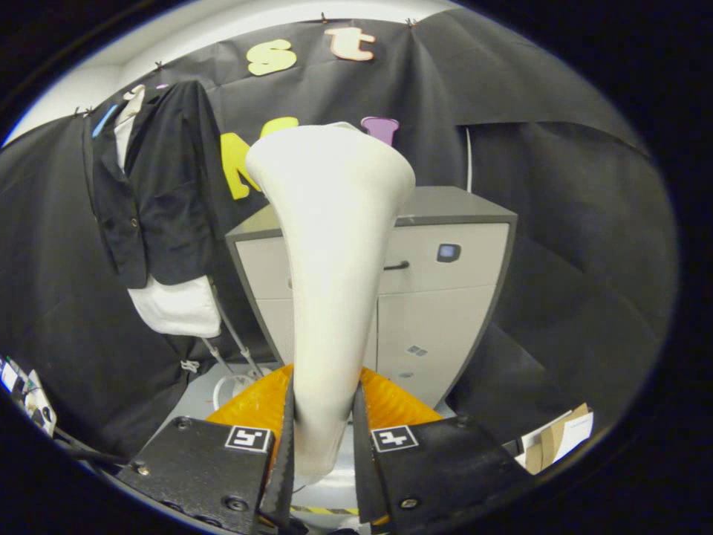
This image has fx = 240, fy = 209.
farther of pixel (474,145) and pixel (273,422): pixel (474,145)
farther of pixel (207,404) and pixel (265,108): pixel (207,404)
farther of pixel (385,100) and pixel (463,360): pixel (385,100)
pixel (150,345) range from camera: 28.1 cm
